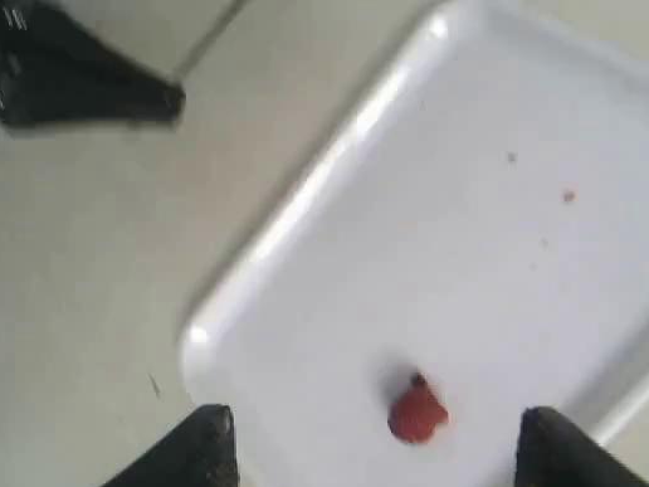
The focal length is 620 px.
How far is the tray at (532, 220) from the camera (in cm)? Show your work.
Physical size: about 18.9 cm
Edges: (328, 144), (618, 427)
Apparent size = sqrt((618 - 328)^2 + (427 - 144)^2) = 405 px
Depth = focal length * physical size / apparent size = 620 * 18.9 / 405 = 28.9 cm
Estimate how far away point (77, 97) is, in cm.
23.5
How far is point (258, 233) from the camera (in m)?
0.342
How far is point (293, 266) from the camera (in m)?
0.323
